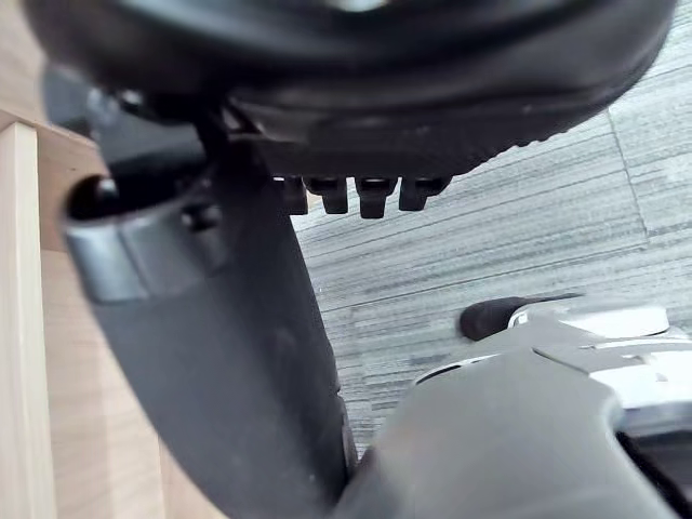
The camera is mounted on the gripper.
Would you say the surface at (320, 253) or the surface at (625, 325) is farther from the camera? The surface at (320, 253)
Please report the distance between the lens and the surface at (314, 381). 6.6 centimetres
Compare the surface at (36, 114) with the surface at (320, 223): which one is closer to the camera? The surface at (36, 114)
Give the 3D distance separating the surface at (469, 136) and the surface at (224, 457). 7.5 centimetres
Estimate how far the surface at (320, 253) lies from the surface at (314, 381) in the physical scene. 61.8 centimetres
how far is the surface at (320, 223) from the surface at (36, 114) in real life 45.8 centimetres
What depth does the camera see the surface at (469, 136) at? 6.1 centimetres
